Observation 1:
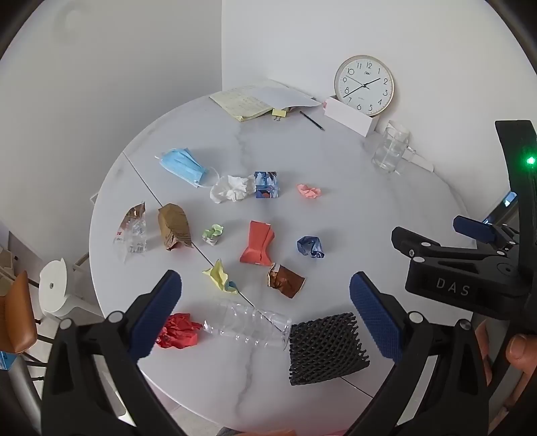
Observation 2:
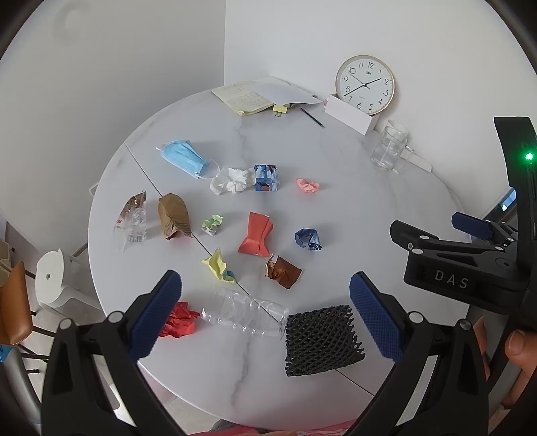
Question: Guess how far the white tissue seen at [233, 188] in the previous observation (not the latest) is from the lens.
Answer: The white tissue seen at [233, 188] in the previous observation (not the latest) sits 44.2 cm from the camera.

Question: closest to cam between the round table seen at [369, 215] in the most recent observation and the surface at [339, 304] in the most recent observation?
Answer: The nearer to the camera, of the round table seen at [369, 215] in the most recent observation and the surface at [339, 304] in the most recent observation, is the surface at [339, 304] in the most recent observation.

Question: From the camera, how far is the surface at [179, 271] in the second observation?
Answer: From the look of it, the surface at [179, 271] in the second observation is 34.0 cm from the camera.

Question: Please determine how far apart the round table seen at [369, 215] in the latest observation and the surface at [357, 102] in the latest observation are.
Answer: The Euclidean distance from the round table seen at [369, 215] in the latest observation to the surface at [357, 102] in the latest observation measures 49.9 cm.

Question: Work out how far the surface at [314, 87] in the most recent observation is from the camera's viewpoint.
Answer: In camera coordinates, the surface at [314, 87] in the most recent observation has a depth of 80.7 cm.

